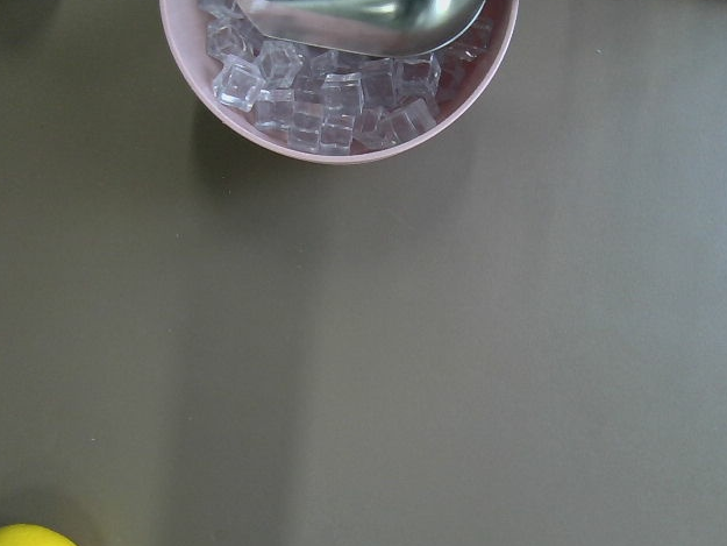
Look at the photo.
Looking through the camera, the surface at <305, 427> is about 15.1 inches away.
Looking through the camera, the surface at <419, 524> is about 15.0 inches away.
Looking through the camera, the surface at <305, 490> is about 15.0 inches away.
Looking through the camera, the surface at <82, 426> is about 15.2 inches away.
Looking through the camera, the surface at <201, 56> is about 12.9 inches away.
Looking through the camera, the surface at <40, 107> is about 15.4 inches away.
